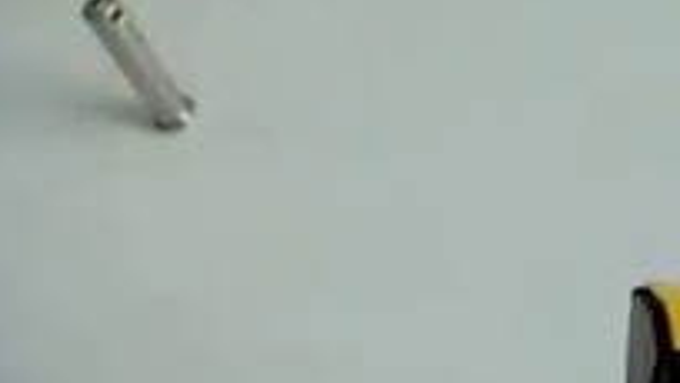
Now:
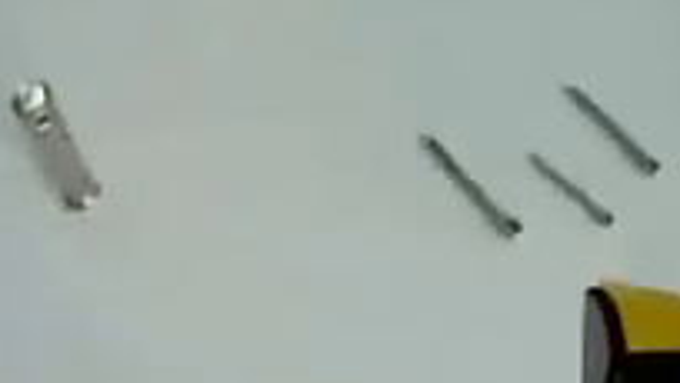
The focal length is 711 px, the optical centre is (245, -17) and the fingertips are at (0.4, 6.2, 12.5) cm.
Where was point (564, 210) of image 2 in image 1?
out of view
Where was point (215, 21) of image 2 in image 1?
out of view
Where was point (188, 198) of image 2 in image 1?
[268, 66]
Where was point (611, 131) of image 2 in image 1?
out of view
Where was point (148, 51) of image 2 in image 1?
[175, 1]
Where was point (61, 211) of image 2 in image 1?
[161, 135]
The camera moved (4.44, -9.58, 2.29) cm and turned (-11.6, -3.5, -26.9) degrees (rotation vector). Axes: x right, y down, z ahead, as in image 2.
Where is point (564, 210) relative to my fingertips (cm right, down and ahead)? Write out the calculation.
Match in image 1: out of view, so can't triangulate
Estimated depth ≈ 23.6 cm
Right of the camera ≈ 11.9 cm
Down from the camera ≈ 8.5 cm
From the fingertips = (right, down, depth) - fingertips = (11.9, 8.5, 23.6) - (0.4, 6.2, 12.5) = (11.5, 2.3, 11.1) cm
Between the fingers? no
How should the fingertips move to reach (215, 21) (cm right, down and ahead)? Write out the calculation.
Match in image 1: out of view, so can't triangulate
Estimated depth ≈ 31.2 cm
Right of the camera = (x - centre x) · depth / focal length = (215 - 245) · 31.2 / 711 = -1.3 cm
Down from the camera = (y - centre y) · depth / focal length = (21 - (-17)) · 31.2 / 711 = 1.7 cm
From the fingertips = (right, down, depth) - fingertips = (-1.3, 1.7, 31.2) - (0.4, 6.2, 12.5) = (-1.7, -4.5, 18.7) cm
Between the fingers? no
